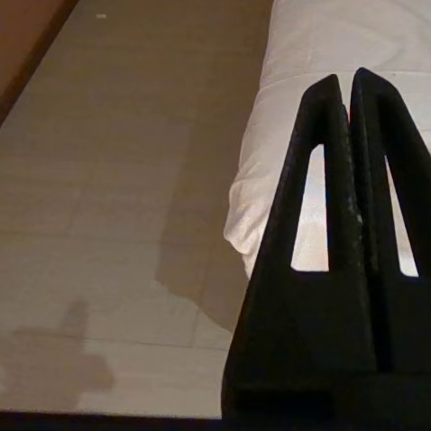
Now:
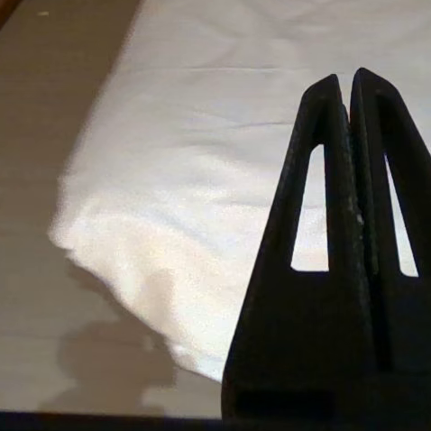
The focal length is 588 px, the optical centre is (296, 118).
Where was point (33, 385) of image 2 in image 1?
[136, 391]
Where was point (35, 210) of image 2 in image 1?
[117, 215]
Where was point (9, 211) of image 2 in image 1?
[91, 216]
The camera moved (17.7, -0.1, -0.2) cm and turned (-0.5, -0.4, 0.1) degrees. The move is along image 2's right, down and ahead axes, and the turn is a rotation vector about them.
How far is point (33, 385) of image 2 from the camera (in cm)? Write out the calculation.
In image 1: (136, 391)
Lens distortion: small
Without the rotation = (136, 391) rotated by (0.5, 0.4, -0.1) degrees = (141, 385)
Shift in x = 141 - 33 = 108 px
Pixels from centre = 141 - 296 = -155 px
Depth = (focal length * move right - pixels from centre * move ahead) / shift = (588 * 17.7 - (-155) * (-0.2)) / 108 = (10407.6 - 31) / 108 = 10376.6 / 108 = 96.1 cm
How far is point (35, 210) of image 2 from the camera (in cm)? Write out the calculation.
In image 1: (117, 215)
Lens distortion: small
Without the rotation = (117, 215) rotated by (0.5, 0.4, -0.1) degrees = (122, 210)
Shift in x = 122 - 35 = 87 px
Pixels from centre = 122 - 296 = -174 px
Depth = (focal length * move right - pixels from centre * move ahead) / shift = (588 * 17.7 - (-174) * (-0.2)) / 87 = (10407.6 - 34.8) / 87 = 10372.8 / 87 = 119.2 cm
